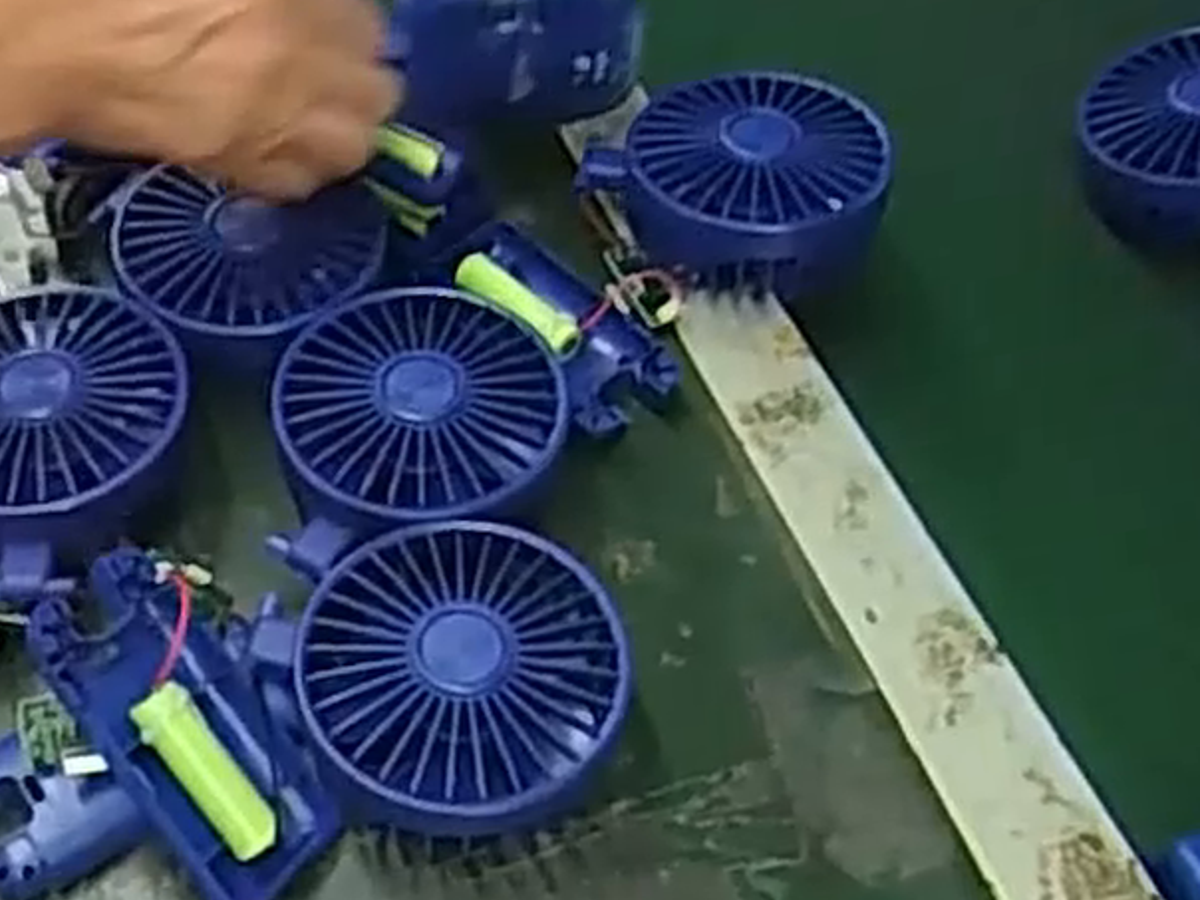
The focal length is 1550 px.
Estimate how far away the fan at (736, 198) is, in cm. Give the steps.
Edge pixels: (578, 174), (893, 174)
Actual size ~ 11.0 cm
Size in the image = 893 - 578 = 315 px
Depth = focal length * actual size / size in the image = 1550 * 11.0 / 315 = 54.1 cm
